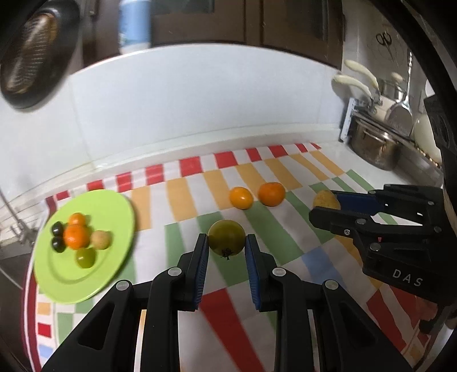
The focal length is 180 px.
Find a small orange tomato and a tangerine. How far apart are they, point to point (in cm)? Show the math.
Small orange tomato: at (241, 197), depth ≈ 25.2 cm
Tangerine: at (271, 194), depth ≈ 25.4 cm
Gap in the image plane ≈ 4.5 cm
Depth gap = 25.4 − 25.2 = 0.2 cm
Straight-line distance = √(gap in the image plane² + depth gap²) = √(4.5² + 0.2²) = 4.5 cm
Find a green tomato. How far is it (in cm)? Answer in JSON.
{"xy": [226, 237], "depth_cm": 12.1}
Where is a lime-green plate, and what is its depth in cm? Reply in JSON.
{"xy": [108, 206], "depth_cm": 24.7}
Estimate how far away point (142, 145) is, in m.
0.309
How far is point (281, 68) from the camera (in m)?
0.305
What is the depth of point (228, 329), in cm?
13.7
